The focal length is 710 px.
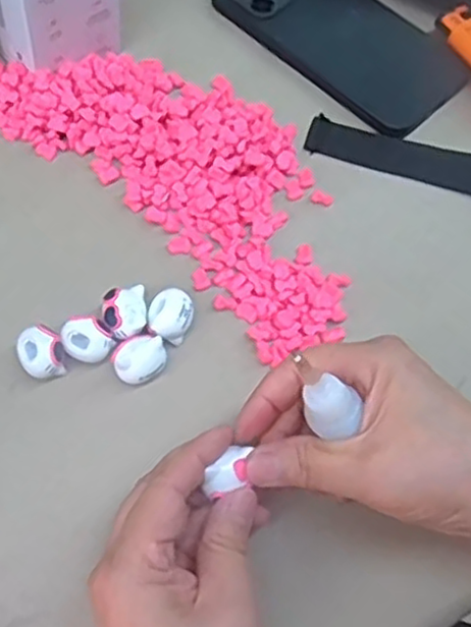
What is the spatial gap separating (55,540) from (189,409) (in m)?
0.089

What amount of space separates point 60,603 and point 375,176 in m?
0.284

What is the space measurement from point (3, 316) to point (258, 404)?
146 mm

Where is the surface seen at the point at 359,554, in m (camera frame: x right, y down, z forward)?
(0.056, 0.111, 0.333)

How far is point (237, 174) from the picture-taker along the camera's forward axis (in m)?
0.401

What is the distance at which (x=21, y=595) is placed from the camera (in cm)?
30.5

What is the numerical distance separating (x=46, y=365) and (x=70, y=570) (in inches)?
3.69

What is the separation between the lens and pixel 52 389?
34.6 centimetres

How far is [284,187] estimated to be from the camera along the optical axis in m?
0.411

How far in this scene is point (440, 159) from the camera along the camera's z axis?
42.8cm

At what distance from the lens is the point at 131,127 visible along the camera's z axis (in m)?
0.404

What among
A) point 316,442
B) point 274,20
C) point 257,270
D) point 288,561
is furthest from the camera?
point 274,20

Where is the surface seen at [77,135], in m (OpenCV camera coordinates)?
(-0.092, -0.104, 0.406)

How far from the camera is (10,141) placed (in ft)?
1.342

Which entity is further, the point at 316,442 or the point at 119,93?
the point at 119,93

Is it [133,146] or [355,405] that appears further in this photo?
[133,146]

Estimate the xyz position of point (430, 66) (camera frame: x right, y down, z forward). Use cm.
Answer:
(12.2, -15.5, 45.3)

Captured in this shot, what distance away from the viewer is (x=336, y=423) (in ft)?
0.936

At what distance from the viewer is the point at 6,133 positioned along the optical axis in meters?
0.410

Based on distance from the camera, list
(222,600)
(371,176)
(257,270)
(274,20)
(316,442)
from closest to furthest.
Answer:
(222,600), (316,442), (257,270), (371,176), (274,20)

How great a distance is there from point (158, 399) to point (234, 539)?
93mm

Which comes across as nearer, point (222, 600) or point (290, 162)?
point (222, 600)

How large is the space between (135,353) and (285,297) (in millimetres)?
87
